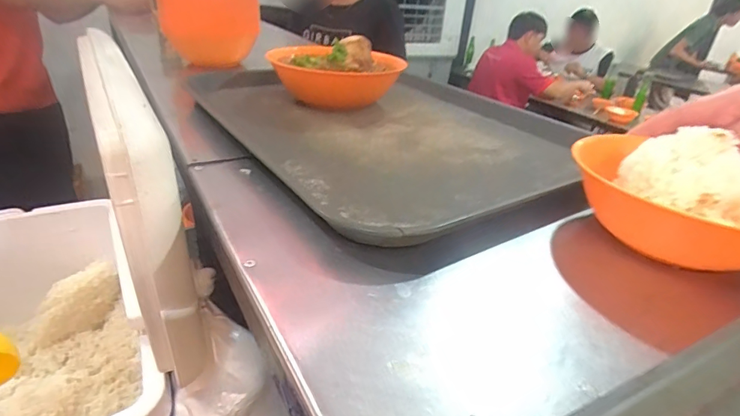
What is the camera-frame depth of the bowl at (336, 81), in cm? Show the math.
Edges: (265, 58), (407, 66)
Physical size across the line of sight ≈ 17.6 cm
Apparent size = √((407 - 265)² + (66 - 58)²) = 142 px
Focal length ≈ 430 px
Depth = focal length · physical size / apparent size = 430 · 17.6 / 142 = 53.3 cm
